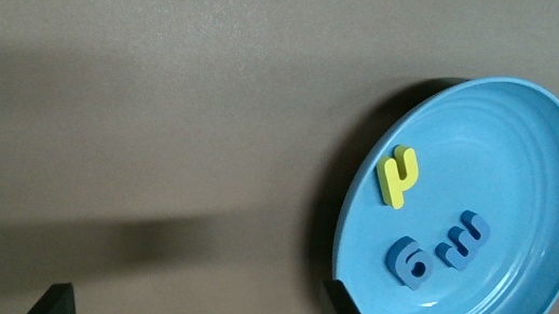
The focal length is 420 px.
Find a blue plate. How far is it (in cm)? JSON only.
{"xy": [489, 139], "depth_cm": 27.1}
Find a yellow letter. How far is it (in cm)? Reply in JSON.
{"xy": [398, 174], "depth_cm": 24.9}
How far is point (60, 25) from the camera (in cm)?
18.3
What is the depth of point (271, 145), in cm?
22.6
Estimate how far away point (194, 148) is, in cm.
21.3
